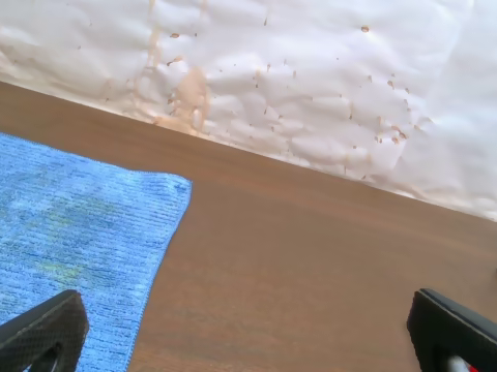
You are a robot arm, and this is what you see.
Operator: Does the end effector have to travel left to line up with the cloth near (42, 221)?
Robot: Yes.
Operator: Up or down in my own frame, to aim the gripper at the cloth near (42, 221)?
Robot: Shift down.
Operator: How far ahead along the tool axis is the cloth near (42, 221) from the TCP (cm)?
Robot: About 19.7 cm, forward only.
